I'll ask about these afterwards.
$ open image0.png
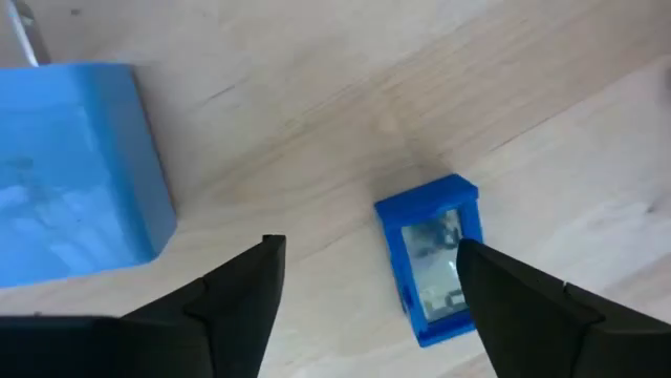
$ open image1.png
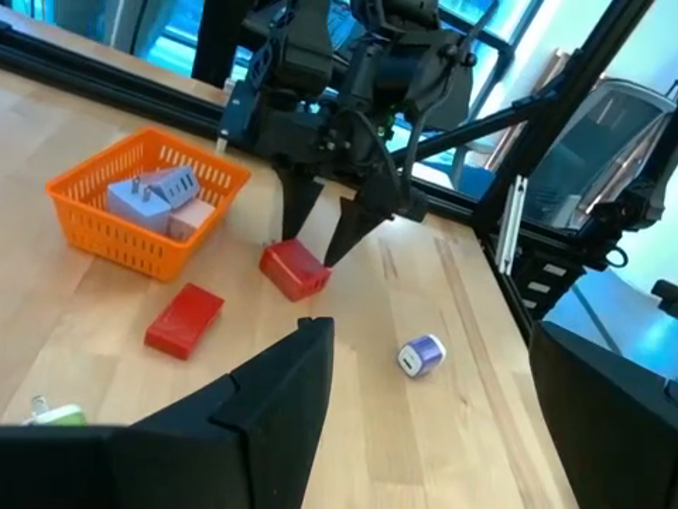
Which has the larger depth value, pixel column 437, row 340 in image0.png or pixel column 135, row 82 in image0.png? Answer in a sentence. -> Comparing pixel column 135, row 82 in image0.png and pixel column 437, row 340 in image0.png, the more distant object is pixel column 437, row 340 in image0.png.
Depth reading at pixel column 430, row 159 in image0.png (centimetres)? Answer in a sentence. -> The estimated depth of pixel column 430, row 159 in image0.png from the camera is 13.0 centimetres.
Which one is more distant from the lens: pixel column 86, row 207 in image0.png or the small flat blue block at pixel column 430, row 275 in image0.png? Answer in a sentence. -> Of pixel column 86, row 207 in image0.png and the small flat blue block at pixel column 430, row 275 in image0.png, the one sitting further away is the small flat blue block at pixel column 430, row 275 in image0.png.
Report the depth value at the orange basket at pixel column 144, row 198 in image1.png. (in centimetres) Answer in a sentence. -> The orange basket at pixel column 144, row 198 in image1.png appears at a camera distance of 39.5 centimetres.
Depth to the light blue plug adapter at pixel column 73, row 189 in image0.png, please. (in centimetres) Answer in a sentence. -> The image puts the light blue plug adapter at pixel column 73, row 189 in image0.png at a depth of 8.4 centimetres.
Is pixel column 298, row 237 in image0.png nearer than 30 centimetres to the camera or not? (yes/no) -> yes
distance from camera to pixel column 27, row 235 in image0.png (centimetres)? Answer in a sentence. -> The estimated depth of pixel column 27, row 235 in image0.png from the camera is 8.6 centimetres.
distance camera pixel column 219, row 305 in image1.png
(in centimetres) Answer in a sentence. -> The camera is separated from pixel column 219, row 305 in image1.png by 39.7 centimetres.
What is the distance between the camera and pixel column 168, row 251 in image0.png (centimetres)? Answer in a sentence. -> Pixel column 168, row 251 in image0.png is at a depth of 12.6 centimetres.
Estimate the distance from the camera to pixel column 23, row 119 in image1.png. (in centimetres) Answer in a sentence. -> The camera is separated from pixel column 23, row 119 in image1.png by 51.5 centimetres.
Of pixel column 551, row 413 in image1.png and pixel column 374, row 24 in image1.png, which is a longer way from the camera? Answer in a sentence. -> Between pixel column 374, row 24 in image1.png and pixel column 551, row 413 in image1.png, the one that lies farther from the camera is pixel column 374, row 24 in image1.png.
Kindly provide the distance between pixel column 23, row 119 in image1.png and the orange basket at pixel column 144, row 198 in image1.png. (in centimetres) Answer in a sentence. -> The Euclidean distance from pixel column 23, row 119 in image1.png to the orange basket at pixel column 144, row 198 in image1.png measures 22.9 centimetres.
